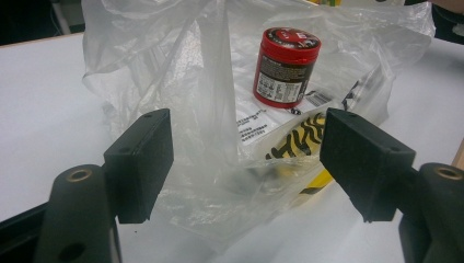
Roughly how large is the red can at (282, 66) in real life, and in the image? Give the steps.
Physical size ≈ 9.0 cm
Edges: (270, 105), (295, 28)
Apparent size = √((295 − 270)² + (105 − 28)²) = 81 px
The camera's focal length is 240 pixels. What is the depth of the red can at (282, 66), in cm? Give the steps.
Depth = focal length × physical size / apparent size = 240 × 9.0 / 81 = 26.7 cm
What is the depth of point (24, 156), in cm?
20.5
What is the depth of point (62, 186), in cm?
6.7
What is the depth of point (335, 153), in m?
0.10
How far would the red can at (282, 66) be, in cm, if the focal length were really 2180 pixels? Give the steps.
Depth = focal length × physical size / apparent size = 2180 × 9.0 / 81 = 242.2 cm
